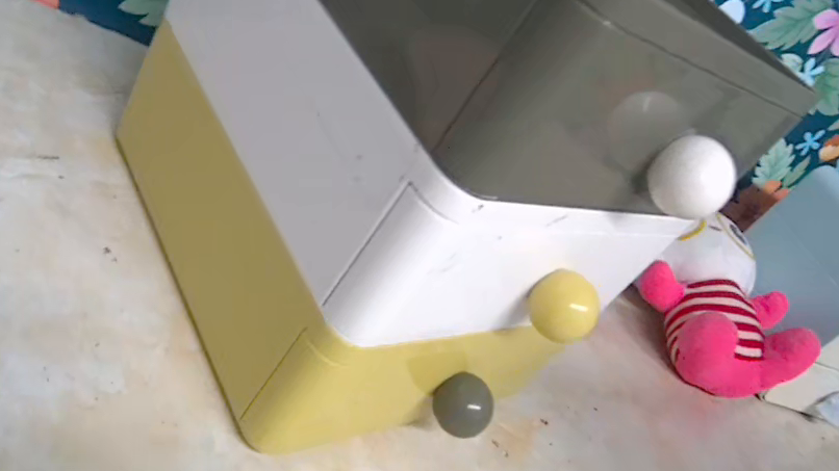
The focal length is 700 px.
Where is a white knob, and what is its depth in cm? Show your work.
Location: (693, 174)
Opposite edges: (663, 149), (721, 207)
Span in the image = sqrt((721 - 663)**2 + (207 - 149)**2) = 82 px
True span ~ 3.0 cm
Depth = focal length * true span / span in the image = 700 * 3.0 / 82 = 25.6 cm
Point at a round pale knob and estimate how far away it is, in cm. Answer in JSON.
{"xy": [561, 294], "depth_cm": 29.5}
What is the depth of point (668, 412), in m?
0.536
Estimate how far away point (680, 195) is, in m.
0.261
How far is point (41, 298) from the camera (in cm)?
28.8
